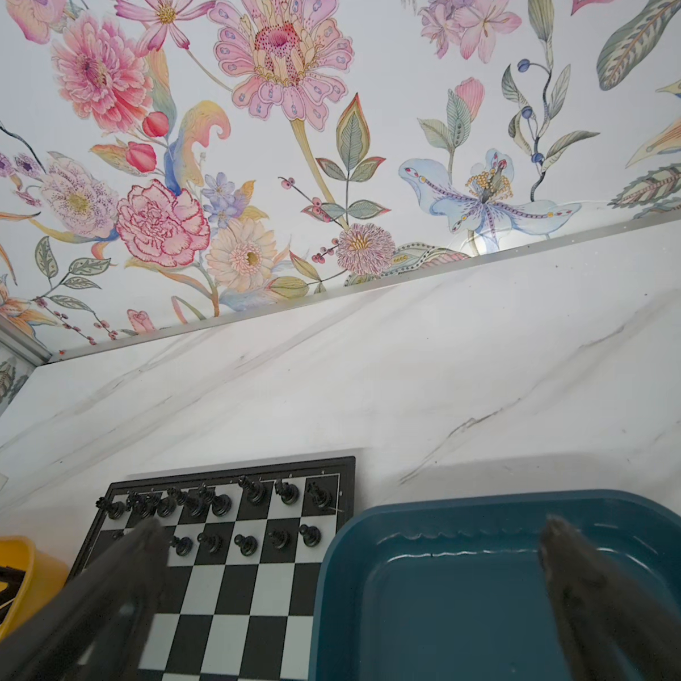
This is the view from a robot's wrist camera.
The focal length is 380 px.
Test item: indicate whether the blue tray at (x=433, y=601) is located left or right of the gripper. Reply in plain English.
The blue tray at (x=433, y=601) is positioned to the gripper's right.
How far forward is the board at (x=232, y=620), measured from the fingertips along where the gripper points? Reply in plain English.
The gripper's remaining advance to be level with the board at (x=232, y=620) is 11.9 centimetres.
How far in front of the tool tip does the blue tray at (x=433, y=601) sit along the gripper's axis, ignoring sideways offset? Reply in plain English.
To be level with the blue tray at (x=433, y=601), the gripper must still advance 10.9 centimetres.
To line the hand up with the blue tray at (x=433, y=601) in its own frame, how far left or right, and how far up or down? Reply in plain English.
The sideways and vertical offset from the gripper's axis to the blue tray at (x=433, y=601) is 6.7 centimetres right and 22.5 centimetres down.
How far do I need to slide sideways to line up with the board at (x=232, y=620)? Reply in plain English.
The off-center distance of the board at (x=232, y=620) from the gripper centerline is 9.4 centimetres left.
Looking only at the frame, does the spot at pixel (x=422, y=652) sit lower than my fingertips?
Yes.
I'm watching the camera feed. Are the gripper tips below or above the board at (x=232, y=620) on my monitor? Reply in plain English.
In the image, the gripper tips are above the board at (x=232, y=620).
